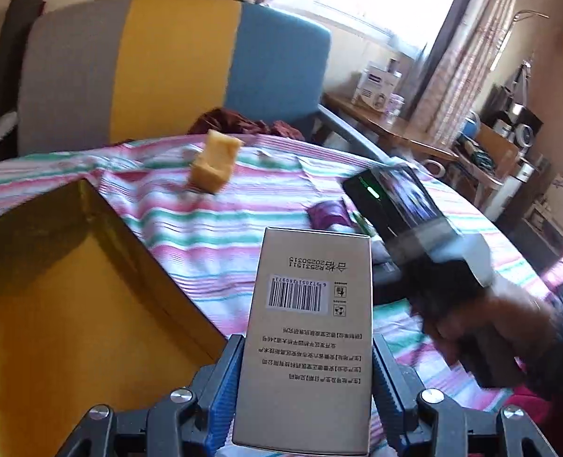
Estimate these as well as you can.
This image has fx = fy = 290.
- range to the point at (x=404, y=178) (mm): 224
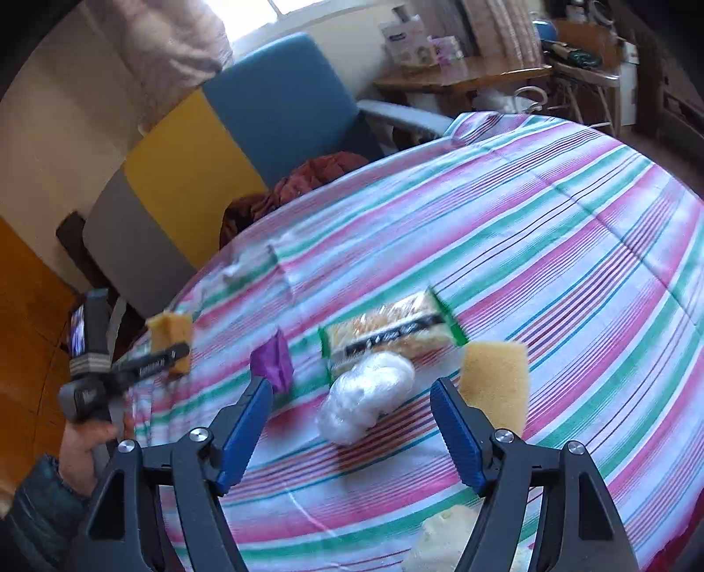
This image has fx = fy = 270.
- range to the point at (x=383, y=98) (mm): 874
